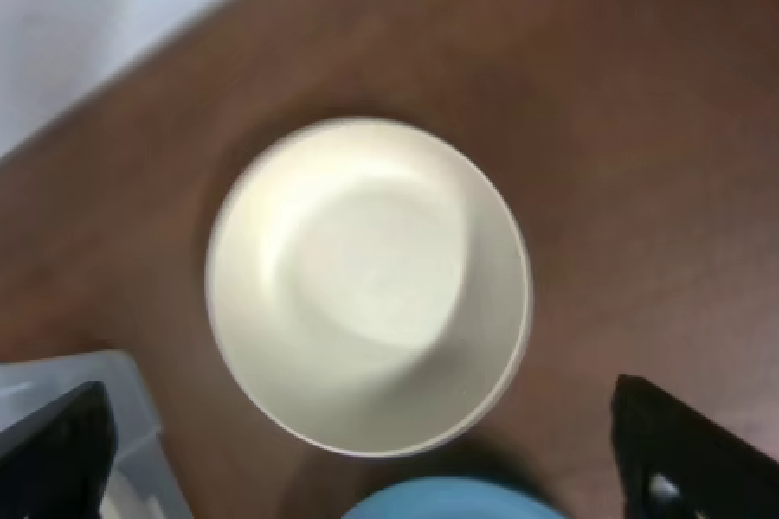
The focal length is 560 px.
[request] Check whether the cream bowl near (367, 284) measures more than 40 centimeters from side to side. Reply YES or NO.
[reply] NO
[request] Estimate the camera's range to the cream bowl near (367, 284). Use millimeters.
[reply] 385
